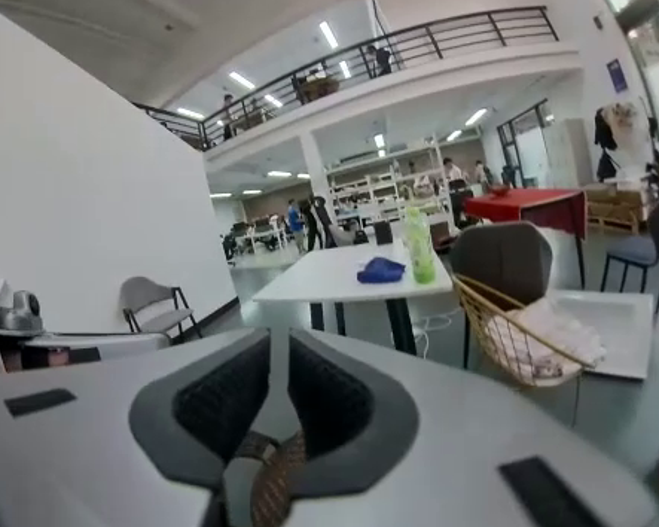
Estimate the distance between the camera and point column 262, row 100. [m] 3.60 metres
How far off is point column 406, row 61 from point column 381, row 332? [m] 4.01 metres
From where this photo was taken, how far away is point column 155, row 75? [m] 3.13 metres
Measure point column 268, row 201 to point column 182, row 43, straight line. [m] 4.84 metres
Point column 381, row 332 is how far from the camera? [m] 1.76 metres
How long would a straight line from point column 155, row 75 to point column 156, row 177 be? [m] 4.67 metres
